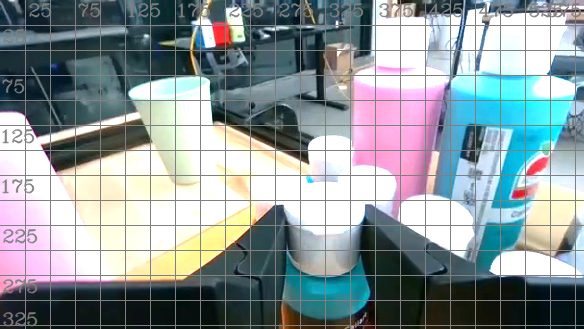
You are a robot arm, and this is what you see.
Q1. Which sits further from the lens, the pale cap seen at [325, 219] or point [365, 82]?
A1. point [365, 82]

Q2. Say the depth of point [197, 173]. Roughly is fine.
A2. 13 inches

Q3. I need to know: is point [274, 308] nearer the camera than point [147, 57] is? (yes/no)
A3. yes

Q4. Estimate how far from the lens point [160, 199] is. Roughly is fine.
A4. 12 inches

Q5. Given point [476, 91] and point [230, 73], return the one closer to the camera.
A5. point [476, 91]

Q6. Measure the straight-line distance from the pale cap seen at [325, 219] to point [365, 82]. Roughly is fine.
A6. 4 inches

